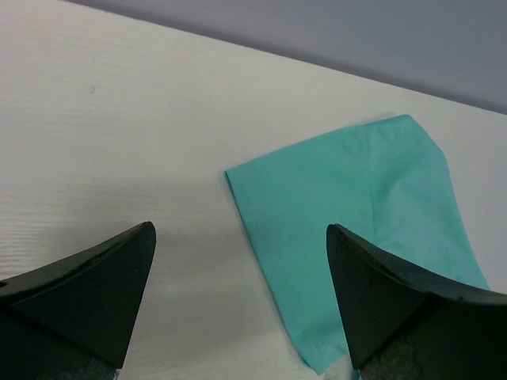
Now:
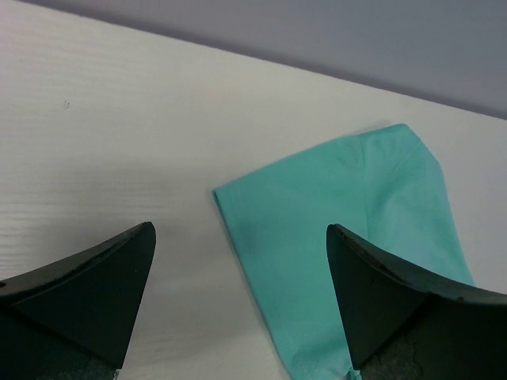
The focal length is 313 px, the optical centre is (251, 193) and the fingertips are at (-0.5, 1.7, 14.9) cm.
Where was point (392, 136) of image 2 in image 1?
[396, 126]
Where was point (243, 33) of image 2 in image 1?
[253, 28]
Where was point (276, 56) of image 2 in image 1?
[285, 51]
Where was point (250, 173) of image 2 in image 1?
[260, 158]
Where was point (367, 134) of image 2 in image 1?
[372, 125]
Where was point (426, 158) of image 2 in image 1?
[430, 148]
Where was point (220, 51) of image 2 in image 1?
[231, 44]
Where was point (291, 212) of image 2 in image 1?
[298, 196]
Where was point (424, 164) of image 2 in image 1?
[428, 153]
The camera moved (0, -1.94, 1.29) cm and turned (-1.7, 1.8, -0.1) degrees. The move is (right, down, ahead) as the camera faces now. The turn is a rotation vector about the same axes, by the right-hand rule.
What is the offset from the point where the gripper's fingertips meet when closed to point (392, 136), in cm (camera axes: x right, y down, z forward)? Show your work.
Match in image 1: (396, 126)
Lens distortion: small
Without the rotation = (396, 126) rotated by (1.7, -1.8, 0.1) degrees = (385, 117)
Parallax in y = 117 − 136 = -19 px
Pixels from centre = 117 − 193 = -76 px
Depth = (focal length × move down − pixels from centre × move ahead) / parallax = (313 × (-1.94) − (-76) × 1.29) / (-19) = (-607.22 − (-98.04)) / (-19) = -509.18 / (-19) = 26.8 cm
Right of the camera = (x − centre x) × depth / focal length = (392 − 251) × 26.8 / 313 = 12.1 cm
Down from the camera = (y − centre y) × depth / focal length = (136 − 193) × 26.8 / 313 = -4.9 cm
From the fingertips = (right, down, depth) − fingertips = (12.1, -4.9, 26.8) − (-0.5, 1.7, 14.9) = (12.6, -6.6, 11.9) cm
Between the fingers? no
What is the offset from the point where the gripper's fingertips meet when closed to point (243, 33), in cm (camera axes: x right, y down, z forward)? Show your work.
Match in image 1: (253, 28)
Lens distortion: small
Without the rotation = (253, 28) rotated by (1.7, -1.8, 0.1) degrees = (243, 16)
Parallax in y = 16 − 33 = -17 px
Pixels from centre = 16 − 193 = -177 px
Depth = (focal length × move down − pixels from centre × move ahead) / parallax = (313 × (-1.94) − (-177) × 1.29) / (-17) = (-607.22 − (-228.33)) / (-17) = -378.89 / (-17) = 22.3 cm
Right of the camera = (x − centre x) × depth / focal length = (243 − 251) × 22.3 / 313 = -0.6 cm
Down from the camera = (y − centre y) × depth / focal length = (33 − 193) × 22.3 / 313 = -11.4 cm
From the fingertips = (right, down, depth) − fingertips = (-0.6, -11.4, 22.3) − (-0.5, 1.7, 14.9) = (-0.1, -13.1, 7.4) cm
Between the fingers? no
